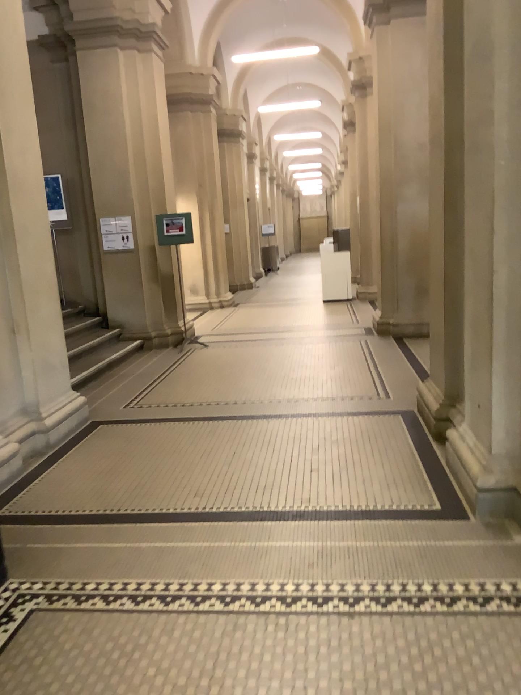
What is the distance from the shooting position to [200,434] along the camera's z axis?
436 cm

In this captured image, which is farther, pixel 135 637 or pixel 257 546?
pixel 257 546

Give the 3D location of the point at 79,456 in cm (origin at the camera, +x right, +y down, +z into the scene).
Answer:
(-129, 78, 405)

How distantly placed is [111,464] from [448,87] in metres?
3.25

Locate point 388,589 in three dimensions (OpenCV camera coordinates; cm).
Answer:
(52, 100, 235)

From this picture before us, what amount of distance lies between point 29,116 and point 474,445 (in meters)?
3.67

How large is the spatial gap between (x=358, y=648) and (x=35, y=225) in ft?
11.4

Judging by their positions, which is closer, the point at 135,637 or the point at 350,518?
the point at 135,637

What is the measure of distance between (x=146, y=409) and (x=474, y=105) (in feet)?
11.3

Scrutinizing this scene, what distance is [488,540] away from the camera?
2.66 m

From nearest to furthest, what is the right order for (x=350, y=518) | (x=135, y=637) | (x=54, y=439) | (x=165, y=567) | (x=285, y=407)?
(x=135, y=637)
(x=165, y=567)
(x=350, y=518)
(x=54, y=439)
(x=285, y=407)

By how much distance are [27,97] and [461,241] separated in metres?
3.16

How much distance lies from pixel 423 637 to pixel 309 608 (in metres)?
0.44

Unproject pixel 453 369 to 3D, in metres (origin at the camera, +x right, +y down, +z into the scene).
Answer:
(1.18, 0.15, 3.53)

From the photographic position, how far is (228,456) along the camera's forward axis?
3.91 m

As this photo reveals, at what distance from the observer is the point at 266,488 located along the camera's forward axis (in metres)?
3.37

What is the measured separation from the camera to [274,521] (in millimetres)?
2982

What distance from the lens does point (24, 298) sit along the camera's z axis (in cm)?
413

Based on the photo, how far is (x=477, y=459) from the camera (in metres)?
2.96

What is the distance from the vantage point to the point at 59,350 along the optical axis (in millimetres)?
4574

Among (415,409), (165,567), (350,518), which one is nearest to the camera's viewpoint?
(165,567)

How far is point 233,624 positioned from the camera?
2.20 meters

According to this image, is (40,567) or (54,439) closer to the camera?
(40,567)
